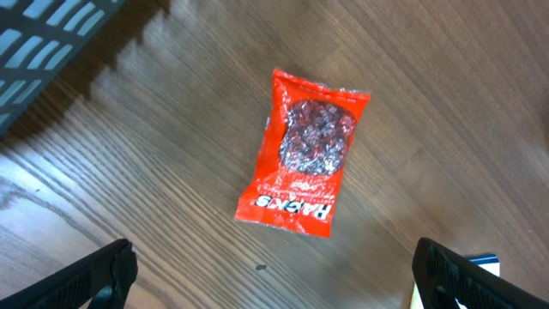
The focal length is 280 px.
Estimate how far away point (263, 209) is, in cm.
30.1
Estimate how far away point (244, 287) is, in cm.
33.6
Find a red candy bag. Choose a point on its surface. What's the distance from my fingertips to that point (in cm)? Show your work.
Where the fingertips would meet: pixel (272, 253), depth ~ 9.5 cm
Red candy bag: pixel (286, 201), depth ~ 29.9 cm
Ahead = object depth - fingertip depth = 29.9 - 9.5 = 20.4 cm
Right of the fingertips ~ 1.3 cm
Down from the fingertips ~ 1.6 cm
Distance = sqrt(ahead**2 + right**2 + down**2) = sqrt(20.4**2 + 1.3**2 + 1.6**2) = 20.5 cm
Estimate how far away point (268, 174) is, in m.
0.286
